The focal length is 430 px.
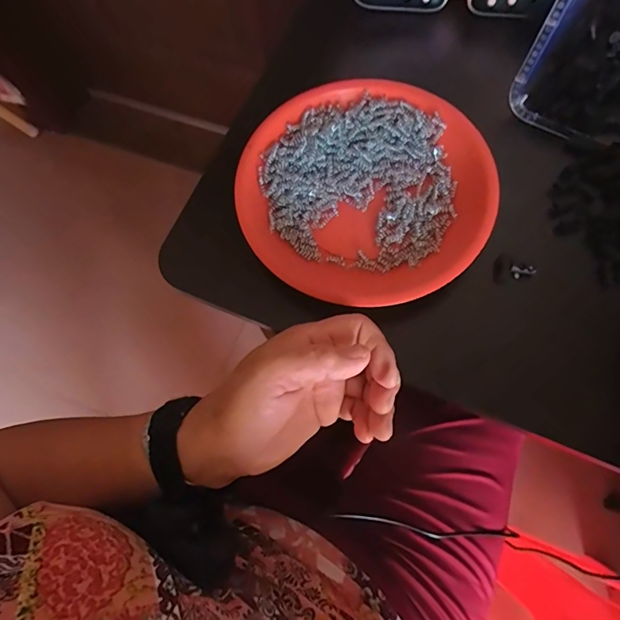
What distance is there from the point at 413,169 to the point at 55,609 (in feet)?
1.176

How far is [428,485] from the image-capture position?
0.417 metres

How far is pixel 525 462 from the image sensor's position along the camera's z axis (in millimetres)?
1097

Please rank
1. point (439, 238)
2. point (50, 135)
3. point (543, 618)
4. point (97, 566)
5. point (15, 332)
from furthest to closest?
point (15, 332) → point (50, 135) → point (543, 618) → point (439, 238) → point (97, 566)

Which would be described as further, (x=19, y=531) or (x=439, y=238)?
(x=439, y=238)

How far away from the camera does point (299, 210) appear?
1.137 feet

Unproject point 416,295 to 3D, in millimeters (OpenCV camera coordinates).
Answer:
(75, -10, 307)

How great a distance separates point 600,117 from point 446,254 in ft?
0.562

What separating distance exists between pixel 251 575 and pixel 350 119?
0.339 m

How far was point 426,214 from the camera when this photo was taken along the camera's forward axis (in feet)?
1.124

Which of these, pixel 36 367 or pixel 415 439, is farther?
pixel 36 367

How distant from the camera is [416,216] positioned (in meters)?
0.342

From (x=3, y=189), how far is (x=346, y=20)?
1338 millimetres

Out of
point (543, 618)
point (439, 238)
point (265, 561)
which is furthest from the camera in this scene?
point (543, 618)

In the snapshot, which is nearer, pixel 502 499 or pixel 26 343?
pixel 502 499

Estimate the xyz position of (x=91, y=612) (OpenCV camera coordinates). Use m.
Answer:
(-0.099, 0.137, 0.197)

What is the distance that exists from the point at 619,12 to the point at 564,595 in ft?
2.082

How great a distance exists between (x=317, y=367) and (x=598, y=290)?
0.770 ft

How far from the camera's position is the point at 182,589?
228 millimetres

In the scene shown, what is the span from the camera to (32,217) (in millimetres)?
1408

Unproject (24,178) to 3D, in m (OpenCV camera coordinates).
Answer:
(-0.924, -0.424, 1.402)

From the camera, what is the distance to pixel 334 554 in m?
0.348

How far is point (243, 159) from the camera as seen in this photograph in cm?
34.8
